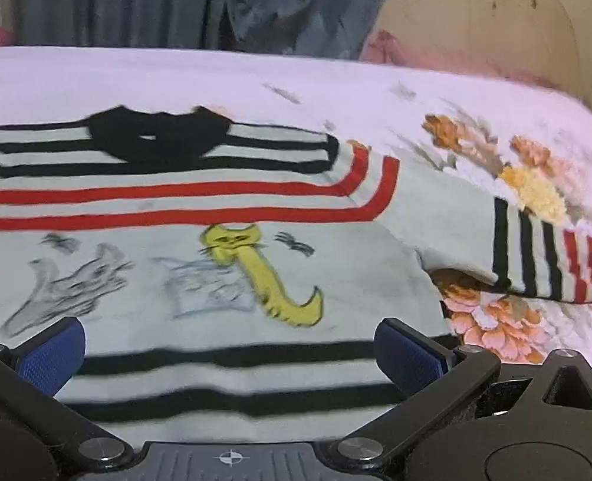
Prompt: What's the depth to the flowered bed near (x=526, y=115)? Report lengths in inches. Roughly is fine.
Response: Maybe 29 inches.

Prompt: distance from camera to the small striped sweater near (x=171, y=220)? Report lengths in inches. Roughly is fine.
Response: Estimated at 14 inches.

